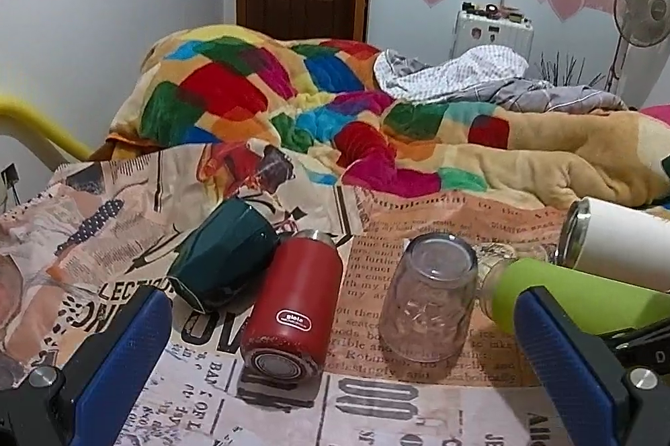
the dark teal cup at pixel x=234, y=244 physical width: 64 mm.
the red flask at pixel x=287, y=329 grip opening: 56 mm.
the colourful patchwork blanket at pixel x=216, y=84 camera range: 764 mm.
